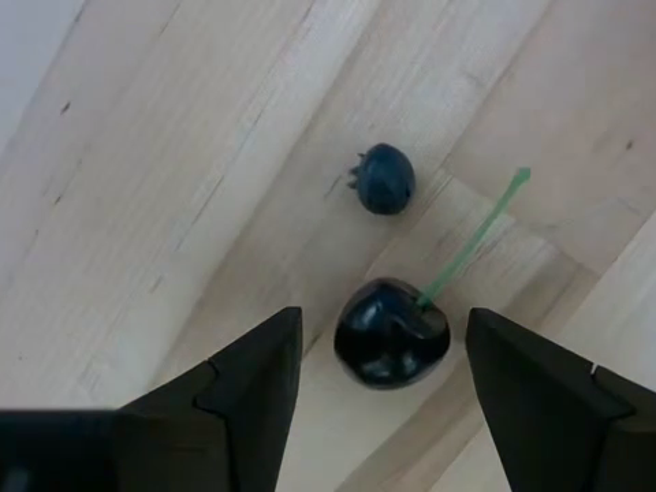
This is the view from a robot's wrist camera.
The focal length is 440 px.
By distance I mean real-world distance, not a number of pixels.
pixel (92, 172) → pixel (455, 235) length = 9 centimeters.
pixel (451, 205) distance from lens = 10 centimeters.
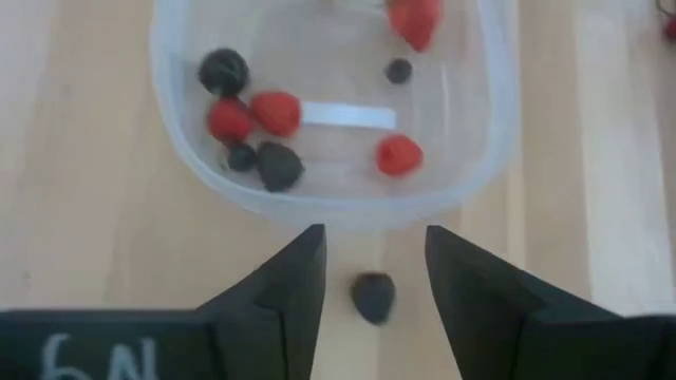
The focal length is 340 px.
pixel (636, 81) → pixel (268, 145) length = 28 centimeters.
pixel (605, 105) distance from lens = 25 centimeters.
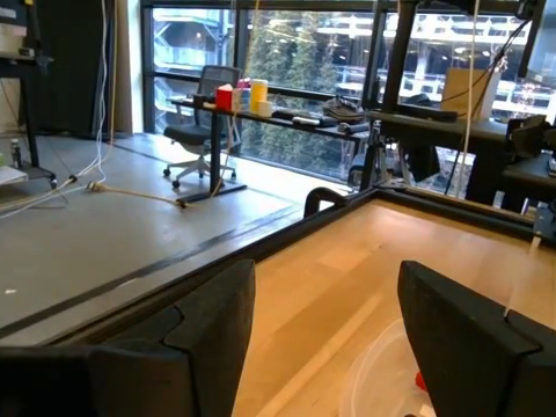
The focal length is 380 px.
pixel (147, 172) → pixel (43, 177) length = 80 centimeters.
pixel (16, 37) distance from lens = 238 centimeters.
